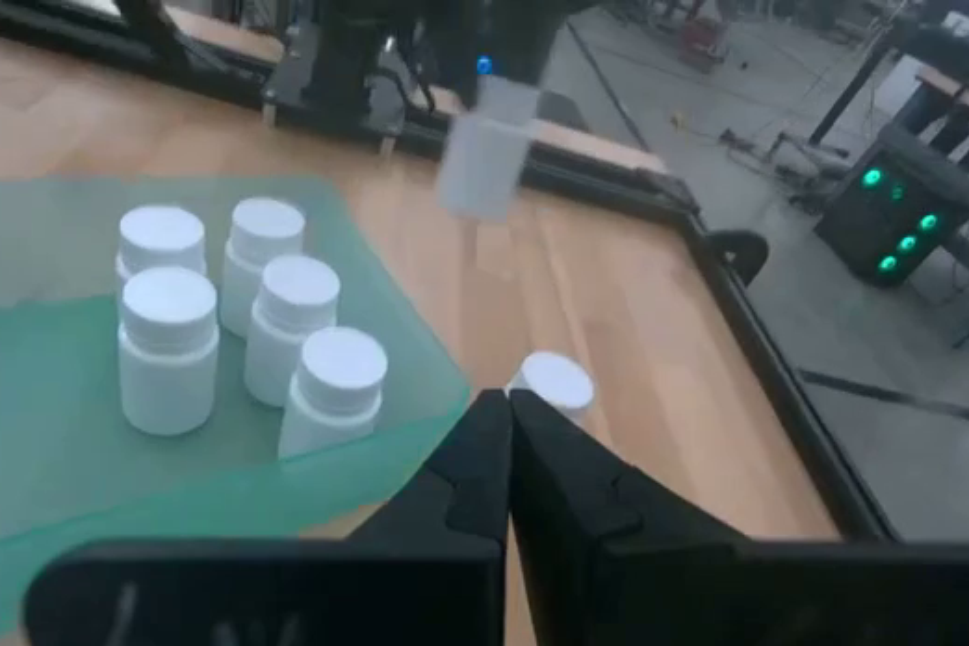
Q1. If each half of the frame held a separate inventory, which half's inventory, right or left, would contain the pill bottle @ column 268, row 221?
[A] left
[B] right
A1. A

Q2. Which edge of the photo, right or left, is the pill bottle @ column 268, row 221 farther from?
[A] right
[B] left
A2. A

